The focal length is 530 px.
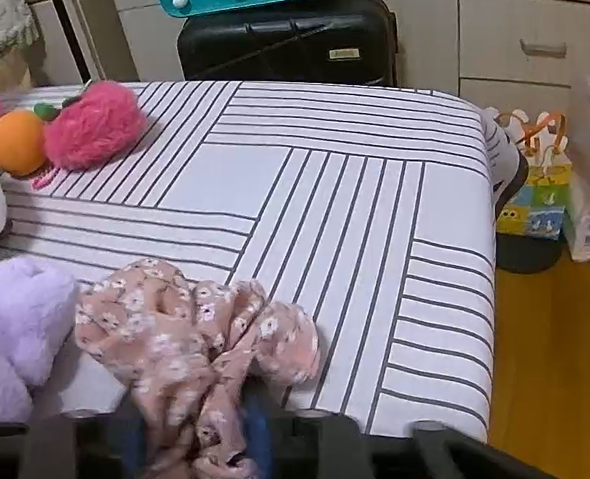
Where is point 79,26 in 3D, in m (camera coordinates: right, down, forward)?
(-0.502, -0.529, 1.156)

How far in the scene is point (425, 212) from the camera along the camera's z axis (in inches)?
9.49

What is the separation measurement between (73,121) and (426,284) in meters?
0.202

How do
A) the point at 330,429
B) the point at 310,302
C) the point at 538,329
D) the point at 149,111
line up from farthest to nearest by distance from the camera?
1. the point at 538,329
2. the point at 149,111
3. the point at 310,302
4. the point at 330,429

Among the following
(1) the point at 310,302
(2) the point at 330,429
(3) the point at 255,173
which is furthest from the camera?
(3) the point at 255,173

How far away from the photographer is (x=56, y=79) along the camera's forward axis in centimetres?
126.9

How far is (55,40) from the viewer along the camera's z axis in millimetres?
1190

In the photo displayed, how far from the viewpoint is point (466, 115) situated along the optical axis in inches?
11.89

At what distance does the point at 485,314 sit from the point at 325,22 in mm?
674

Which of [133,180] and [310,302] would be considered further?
[133,180]

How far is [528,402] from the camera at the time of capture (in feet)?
2.743

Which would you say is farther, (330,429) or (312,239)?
(312,239)

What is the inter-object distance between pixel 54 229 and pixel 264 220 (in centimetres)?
10.8

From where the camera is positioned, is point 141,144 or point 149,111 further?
point 149,111

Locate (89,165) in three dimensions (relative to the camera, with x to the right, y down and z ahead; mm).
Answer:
(-115, -43, 287)

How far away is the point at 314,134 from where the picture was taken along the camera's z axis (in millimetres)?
293

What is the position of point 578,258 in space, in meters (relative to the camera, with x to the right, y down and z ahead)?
(0.611, 0.030, 1.030)

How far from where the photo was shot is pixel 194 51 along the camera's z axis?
815mm

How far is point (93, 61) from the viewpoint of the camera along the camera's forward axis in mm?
1219

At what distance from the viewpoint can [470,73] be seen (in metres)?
0.991

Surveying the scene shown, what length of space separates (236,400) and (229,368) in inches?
0.40

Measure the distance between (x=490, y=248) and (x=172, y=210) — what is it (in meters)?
0.149

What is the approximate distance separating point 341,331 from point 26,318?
0.379 ft
